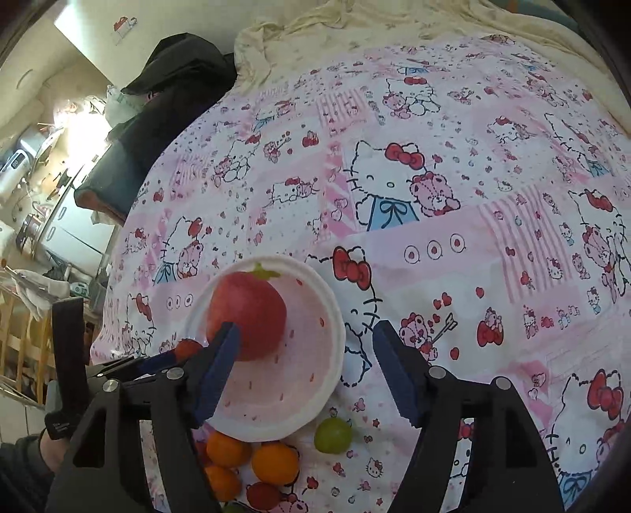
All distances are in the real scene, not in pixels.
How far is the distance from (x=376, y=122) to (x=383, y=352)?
0.32 meters

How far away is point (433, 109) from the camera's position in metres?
0.27

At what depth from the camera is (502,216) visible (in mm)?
169

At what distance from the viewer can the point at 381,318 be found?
0.20 meters

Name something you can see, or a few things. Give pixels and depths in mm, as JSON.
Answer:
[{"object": "oranges", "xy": [275, 463], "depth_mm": 154}]

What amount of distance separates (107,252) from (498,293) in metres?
2.85

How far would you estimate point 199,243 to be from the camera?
1.096ft

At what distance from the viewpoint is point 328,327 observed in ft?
0.71

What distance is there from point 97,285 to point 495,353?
190.5 cm

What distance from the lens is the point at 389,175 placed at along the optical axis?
0.816 feet

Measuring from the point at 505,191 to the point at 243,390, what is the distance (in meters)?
0.34

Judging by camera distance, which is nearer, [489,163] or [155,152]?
[489,163]

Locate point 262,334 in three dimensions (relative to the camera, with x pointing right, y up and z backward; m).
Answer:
(-0.036, -0.060, -0.196)

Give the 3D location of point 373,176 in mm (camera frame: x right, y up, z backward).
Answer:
(76, 96, -256)

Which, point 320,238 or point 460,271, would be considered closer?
point 460,271

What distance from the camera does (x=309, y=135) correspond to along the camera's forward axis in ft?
1.15

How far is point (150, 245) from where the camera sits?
37.4 cm

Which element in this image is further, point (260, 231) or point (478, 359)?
point (260, 231)
